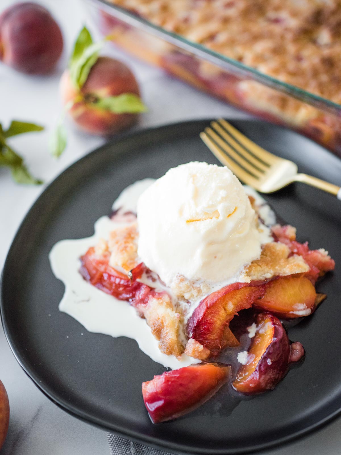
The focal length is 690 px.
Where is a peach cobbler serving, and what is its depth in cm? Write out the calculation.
Pixel: (208, 284)
Edges: (160, 178), (257, 391)
Size in the image = √((257 − 160)² + (391 − 178)²) = 234 px
Real size ≈ 12.1 cm
Depth = focal length × real size / size in the image = 690 × 12.1 / 234 = 35.7 cm
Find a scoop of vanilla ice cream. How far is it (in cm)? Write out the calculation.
Pixel: (197, 225)
Edges: (137, 206), (260, 244)
Size in the image = √((260 − 137)² + (244 − 206)²) = 129 px
Real size ≈ 6.7 cm
Depth = focal length × real size / size in the image = 690 × 6.7 / 129 = 35.8 cm
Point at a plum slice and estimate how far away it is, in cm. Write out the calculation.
Pixel: (183, 390)
Edges: (145, 406), (230, 368)
Size in the image = √((230 − 145)² + (406 − 368)²) = 93 px
Real size ≈ 4.4 cm
Depth = focal length × real size / size in the image = 690 × 4.4 / 93 = 32.6 cm
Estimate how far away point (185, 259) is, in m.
0.359
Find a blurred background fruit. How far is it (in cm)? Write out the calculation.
Pixel: (97, 90)
Edges: (83, 129), (119, 61)
Size in the image = √((119 − 83)² + (129 − 61)²) = 77 px
Real size ≈ 5.3 cm
Depth = focal length × real size / size in the image = 690 × 5.3 / 77 = 47.5 cm
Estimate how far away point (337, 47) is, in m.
0.468
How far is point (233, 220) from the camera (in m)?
0.354
